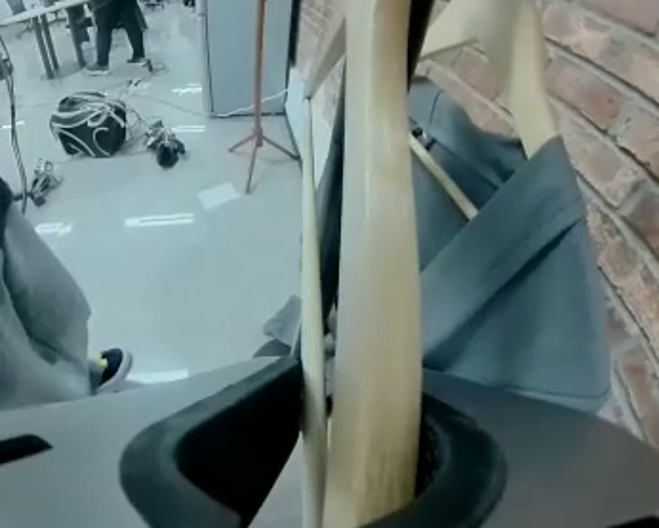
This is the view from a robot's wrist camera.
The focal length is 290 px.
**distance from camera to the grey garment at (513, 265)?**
16.5 cm.

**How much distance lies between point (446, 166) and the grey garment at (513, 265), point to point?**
10.8 cm.

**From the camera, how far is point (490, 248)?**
17.8 cm.

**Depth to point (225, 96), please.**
158.4 cm.

